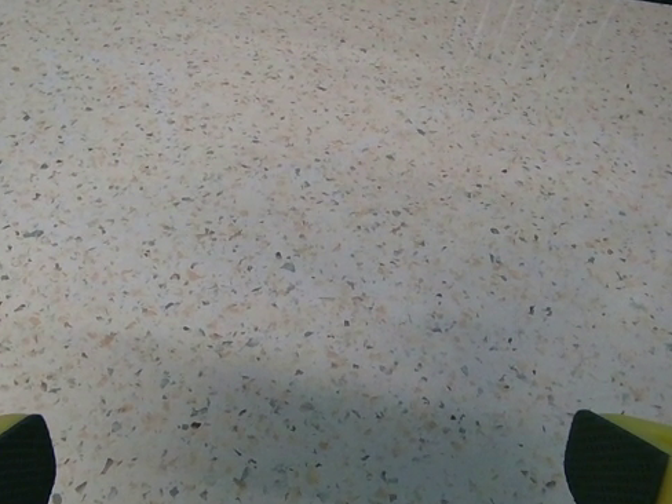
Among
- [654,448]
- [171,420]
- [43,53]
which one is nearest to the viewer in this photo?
[654,448]

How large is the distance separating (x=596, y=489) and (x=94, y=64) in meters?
0.285

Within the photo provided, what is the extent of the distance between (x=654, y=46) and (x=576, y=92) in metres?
0.091

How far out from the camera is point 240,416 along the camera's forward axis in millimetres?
171

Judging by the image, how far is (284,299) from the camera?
0.200m

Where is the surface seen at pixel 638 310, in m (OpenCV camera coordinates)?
(0.118, 0.023, 0.217)

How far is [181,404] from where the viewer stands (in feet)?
0.560

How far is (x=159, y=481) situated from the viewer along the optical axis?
156mm

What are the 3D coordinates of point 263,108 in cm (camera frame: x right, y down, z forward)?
(-3.6, -7.2, 26.6)

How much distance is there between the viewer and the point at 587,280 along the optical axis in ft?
0.735

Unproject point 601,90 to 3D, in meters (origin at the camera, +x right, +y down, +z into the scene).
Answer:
(0.150, -0.092, 0.311)

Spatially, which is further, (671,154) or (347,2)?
(347,2)

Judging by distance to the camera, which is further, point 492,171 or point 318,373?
point 492,171

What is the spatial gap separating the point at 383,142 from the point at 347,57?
0.073 meters

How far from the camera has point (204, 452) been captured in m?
0.163

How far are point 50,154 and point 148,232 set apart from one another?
0.065 meters

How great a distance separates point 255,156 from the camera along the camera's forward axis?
24.4 centimetres

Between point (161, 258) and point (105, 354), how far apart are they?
43 millimetres

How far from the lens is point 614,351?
0.204m

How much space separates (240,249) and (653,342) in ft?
0.527

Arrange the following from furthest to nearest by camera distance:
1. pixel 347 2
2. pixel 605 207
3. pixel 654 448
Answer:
pixel 347 2, pixel 605 207, pixel 654 448

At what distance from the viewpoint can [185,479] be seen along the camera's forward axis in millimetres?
157

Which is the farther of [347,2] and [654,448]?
[347,2]
